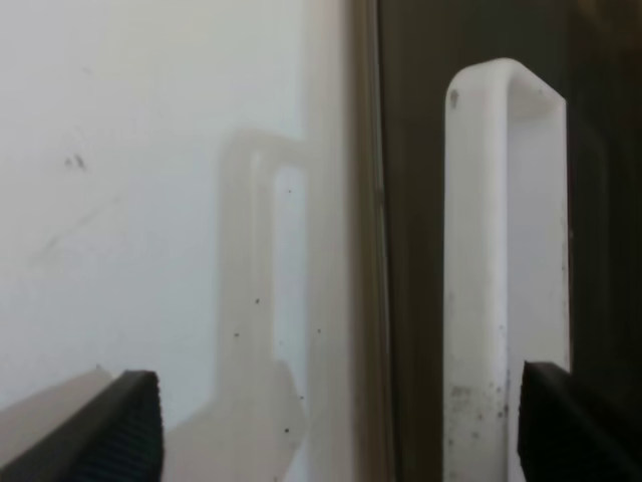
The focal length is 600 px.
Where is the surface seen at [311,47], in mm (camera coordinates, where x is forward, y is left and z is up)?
(179, 2, 58)

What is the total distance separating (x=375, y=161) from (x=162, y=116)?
0.074 metres

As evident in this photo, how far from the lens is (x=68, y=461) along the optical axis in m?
0.085

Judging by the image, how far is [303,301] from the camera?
165 millimetres

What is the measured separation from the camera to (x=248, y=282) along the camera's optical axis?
15.2cm

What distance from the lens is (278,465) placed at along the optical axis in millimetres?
152

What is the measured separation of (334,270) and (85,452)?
0.098 m

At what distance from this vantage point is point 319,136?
0.581 feet

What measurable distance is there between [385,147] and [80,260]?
0.101m

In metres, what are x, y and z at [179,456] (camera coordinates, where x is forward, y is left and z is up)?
(0.132, 0.030, -0.046)

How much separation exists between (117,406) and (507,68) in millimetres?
95

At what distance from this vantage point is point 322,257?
172 mm

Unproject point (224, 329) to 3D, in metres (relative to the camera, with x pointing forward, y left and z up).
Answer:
(0.145, 0.023, -0.020)

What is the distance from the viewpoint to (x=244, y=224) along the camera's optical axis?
0.153m

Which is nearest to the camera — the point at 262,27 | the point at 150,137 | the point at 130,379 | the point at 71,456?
the point at 71,456

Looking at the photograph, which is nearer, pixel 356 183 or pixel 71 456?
pixel 71 456

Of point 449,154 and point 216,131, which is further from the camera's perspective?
point 216,131

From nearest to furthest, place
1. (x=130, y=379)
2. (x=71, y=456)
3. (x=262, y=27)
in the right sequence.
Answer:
1. (x=71, y=456)
2. (x=130, y=379)
3. (x=262, y=27)

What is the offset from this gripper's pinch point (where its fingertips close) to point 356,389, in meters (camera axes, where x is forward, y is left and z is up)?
(0.056, -0.006, -0.011)

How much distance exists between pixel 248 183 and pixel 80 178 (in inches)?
1.72

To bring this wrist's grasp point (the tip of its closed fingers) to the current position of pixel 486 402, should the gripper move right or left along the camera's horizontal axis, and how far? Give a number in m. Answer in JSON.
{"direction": "right", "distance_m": 0.025}

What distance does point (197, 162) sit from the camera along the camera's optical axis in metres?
0.145

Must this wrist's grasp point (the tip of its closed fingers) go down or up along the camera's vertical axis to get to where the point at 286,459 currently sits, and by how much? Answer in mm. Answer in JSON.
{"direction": "down", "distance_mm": 24}

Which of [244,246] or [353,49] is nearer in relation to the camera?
[244,246]

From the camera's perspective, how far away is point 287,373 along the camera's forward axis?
0.518 ft

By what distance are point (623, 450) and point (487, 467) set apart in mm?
29

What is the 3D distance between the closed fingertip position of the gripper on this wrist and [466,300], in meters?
0.031
